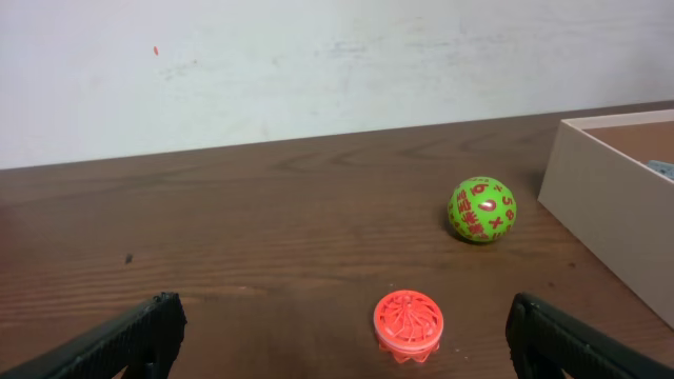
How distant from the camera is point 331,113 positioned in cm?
58.3

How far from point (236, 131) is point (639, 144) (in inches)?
21.56

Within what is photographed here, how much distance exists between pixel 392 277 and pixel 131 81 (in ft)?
1.600

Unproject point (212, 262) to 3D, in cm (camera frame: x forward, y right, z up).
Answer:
(35.7, -13.3, -7.6)

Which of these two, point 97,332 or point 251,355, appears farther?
point 251,355

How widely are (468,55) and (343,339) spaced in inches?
19.13

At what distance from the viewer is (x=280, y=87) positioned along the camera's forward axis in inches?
21.67

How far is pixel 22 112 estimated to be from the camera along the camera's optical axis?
20.81 inches

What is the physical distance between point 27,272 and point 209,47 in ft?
1.183

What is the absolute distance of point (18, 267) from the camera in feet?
1.211

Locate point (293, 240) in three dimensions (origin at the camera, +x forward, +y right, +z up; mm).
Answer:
(379, -51, -56)

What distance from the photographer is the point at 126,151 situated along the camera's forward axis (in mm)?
582

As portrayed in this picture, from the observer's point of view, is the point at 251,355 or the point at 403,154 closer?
the point at 251,355

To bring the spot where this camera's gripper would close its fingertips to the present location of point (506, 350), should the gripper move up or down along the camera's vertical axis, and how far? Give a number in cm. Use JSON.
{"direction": "down", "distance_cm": 8.7}

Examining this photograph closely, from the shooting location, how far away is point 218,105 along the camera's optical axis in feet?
1.823

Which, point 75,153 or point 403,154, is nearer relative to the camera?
point 403,154

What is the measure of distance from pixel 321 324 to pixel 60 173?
54.1 centimetres

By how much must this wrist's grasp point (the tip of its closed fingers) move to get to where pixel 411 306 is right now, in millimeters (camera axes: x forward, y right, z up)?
(170, 57, -57)

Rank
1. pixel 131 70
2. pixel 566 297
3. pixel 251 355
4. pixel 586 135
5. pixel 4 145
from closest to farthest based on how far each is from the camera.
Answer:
pixel 251 355 < pixel 566 297 < pixel 586 135 < pixel 131 70 < pixel 4 145

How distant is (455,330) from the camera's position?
27.3 cm

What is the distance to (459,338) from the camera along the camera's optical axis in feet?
0.876

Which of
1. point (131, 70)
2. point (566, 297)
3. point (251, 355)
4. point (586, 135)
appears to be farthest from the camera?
point (131, 70)

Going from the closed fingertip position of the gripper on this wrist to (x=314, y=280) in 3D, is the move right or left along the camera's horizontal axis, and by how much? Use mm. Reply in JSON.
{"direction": "left", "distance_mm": 23}

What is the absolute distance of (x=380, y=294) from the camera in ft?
1.013

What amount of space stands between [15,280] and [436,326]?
423 millimetres

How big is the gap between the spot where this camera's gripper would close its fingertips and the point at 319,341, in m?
0.198

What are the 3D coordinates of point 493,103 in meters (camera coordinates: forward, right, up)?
(0.608, 0.275, 0.155)
